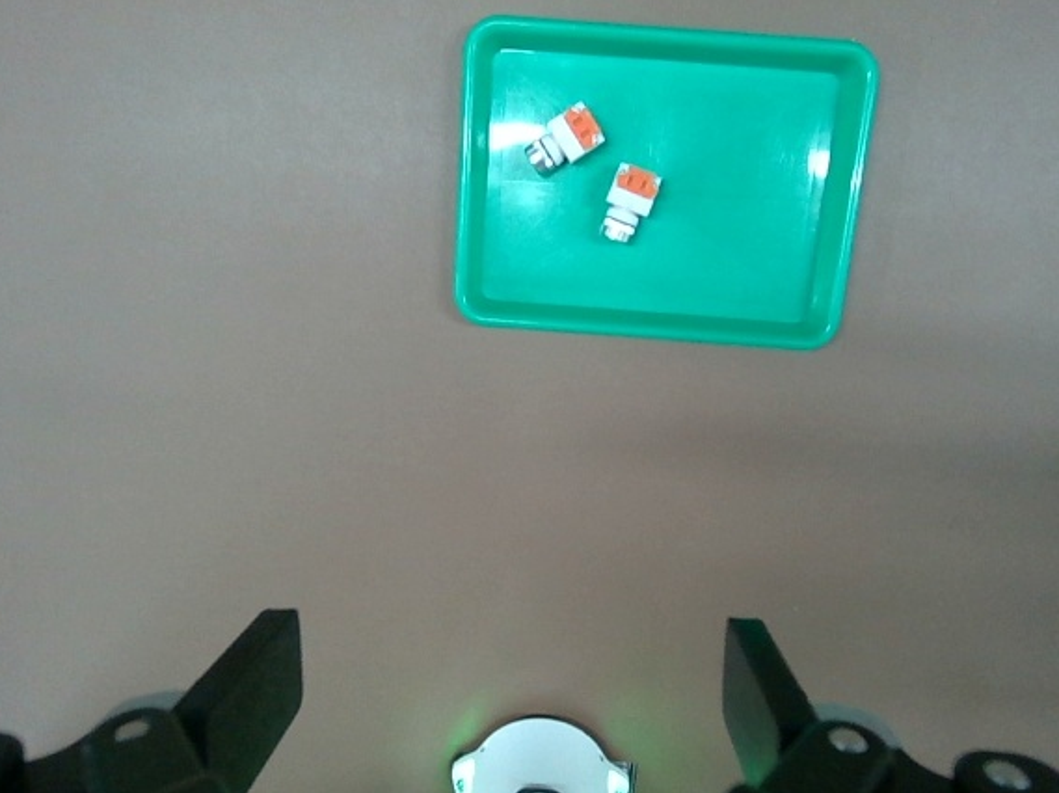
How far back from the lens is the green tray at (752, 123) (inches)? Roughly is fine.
~24 inches
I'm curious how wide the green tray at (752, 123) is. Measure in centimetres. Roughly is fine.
~34 centimetres
